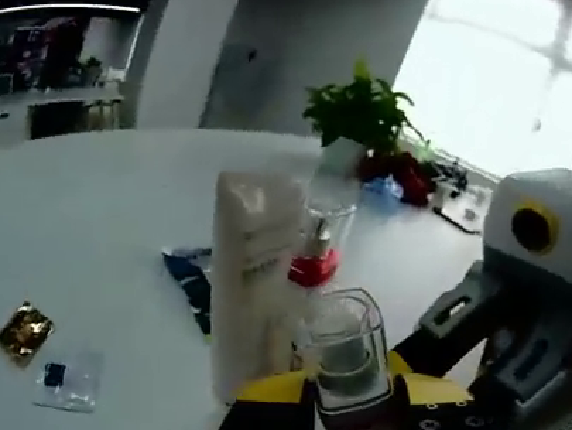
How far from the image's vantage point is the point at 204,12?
2188mm

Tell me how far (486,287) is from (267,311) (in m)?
0.128

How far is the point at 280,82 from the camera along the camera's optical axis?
2.810m

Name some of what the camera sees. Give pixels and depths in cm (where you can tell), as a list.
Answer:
- gold packet (23,330)
- clear-capped bottle (350,379)
- small clear sachet (68,381)
- potted plant (359,111): 89.5 cm
- red-collared pump bottle (317,256): 17.9 cm
- cream tube (257,279): 14.0 cm

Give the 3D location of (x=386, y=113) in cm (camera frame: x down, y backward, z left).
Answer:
(-32.4, -86.8, -30.1)

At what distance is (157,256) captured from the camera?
35.9 centimetres

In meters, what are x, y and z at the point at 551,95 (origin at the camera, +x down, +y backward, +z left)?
(-0.963, -1.401, -1.832)

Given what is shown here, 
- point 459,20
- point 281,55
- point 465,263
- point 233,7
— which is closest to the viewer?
point 465,263

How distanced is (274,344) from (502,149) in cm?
226.9

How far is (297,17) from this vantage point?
2.585m

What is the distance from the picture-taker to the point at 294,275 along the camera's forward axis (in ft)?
0.574

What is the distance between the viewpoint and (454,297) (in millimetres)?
151

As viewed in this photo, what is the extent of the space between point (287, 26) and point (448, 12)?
1570 millimetres

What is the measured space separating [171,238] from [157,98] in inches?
98.65

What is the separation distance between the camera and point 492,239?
0.137m

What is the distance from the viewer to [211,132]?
3.705 feet

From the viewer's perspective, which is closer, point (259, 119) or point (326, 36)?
point (326, 36)

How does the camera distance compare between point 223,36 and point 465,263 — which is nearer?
point 465,263
